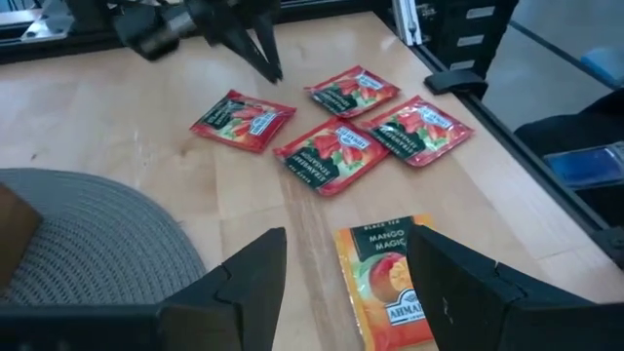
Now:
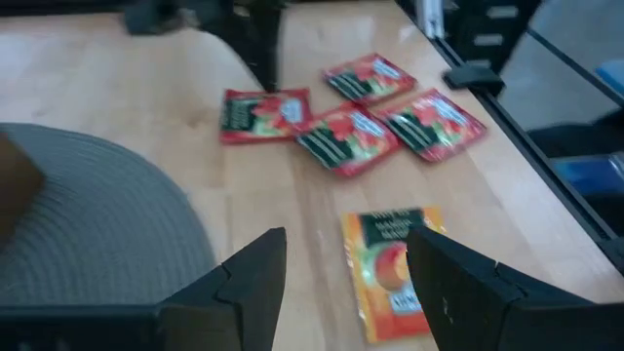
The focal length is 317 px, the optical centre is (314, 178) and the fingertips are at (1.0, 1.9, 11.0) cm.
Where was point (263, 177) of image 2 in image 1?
[255, 200]
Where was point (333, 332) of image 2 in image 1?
[333, 350]
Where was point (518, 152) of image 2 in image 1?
[505, 152]
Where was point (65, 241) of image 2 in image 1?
[64, 281]
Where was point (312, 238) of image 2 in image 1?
[306, 256]
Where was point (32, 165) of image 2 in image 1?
[28, 207]
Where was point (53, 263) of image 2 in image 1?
[52, 303]
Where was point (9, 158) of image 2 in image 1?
[5, 203]
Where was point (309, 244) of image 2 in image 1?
[303, 262]
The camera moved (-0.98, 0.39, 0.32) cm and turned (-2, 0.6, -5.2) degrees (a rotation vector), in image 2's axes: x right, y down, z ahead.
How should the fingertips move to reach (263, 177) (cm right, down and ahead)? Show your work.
Same point in image 1: (255, 200)
Lens distortion: small
With the camera's turn undone = (255, 200) rotated by (2, -0.6, 5.2) degrees = (250, 183)
Parallax in x = 250 - 263 = -13 px
Pixels from centre = 250 - 314 = -64 px
Depth = (focal length · move right - pixels from centre · move ahead) / parallax = (317 · (-0.98) - (-64) · 0.32) / (-13) = (-310.66 - (-20.48)) / (-13) = -290.18 / (-13) = 22.3 cm
Right of the camera = (x - centre x) · depth / focal length = (263 - 314) · 22.3 / 317 = -3.6 cm
Down from the camera = (y - centre y) · depth / focal length = (177 - 178) · 22.3 / 317 = -0.1 cm
Offset = (right, down, depth) - fingertips = (-3.6, -0.1, 22.3) - (1.0, 1.9, 11.0) = (-4.6, -2.0, 11.3) cm
If I closed now, would that point be between the fingertips? no
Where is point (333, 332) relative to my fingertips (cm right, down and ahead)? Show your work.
Same point in image 1: (333, 350)
Lens distortion: small
With the camera's turn undone = (333, 350) rotated by (2, -0.6, 5.2) degrees = (314, 337)
Parallax in x = 314 - 333 = -19 px
Pixels from centre = 314 - 314 = 0 px
Depth = (focal length · move right - pixels from centre · move ahead) / parallax = (317 · (-0.98) - 0 · 0.32) / (-19) = (-310.66 - 0) / (-19) = -310.66 / (-19) = 16.4 cm
Right of the camera = (x - centre x) · depth / focal length = (333 - 314) · 16.4 / 317 = 1.0 cm
Down from the camera = (y - centre y) · depth / focal length = (332 - 178) · 16.4 / 317 = 8.0 cm
Offset = (right, down, depth) - fingertips = (1.0, 8.0, 16.4) - (1.0, 1.9, 11.0) = (0.0, 6.1, 5.4) cm
If I closed now, would that point be between the fingertips? no
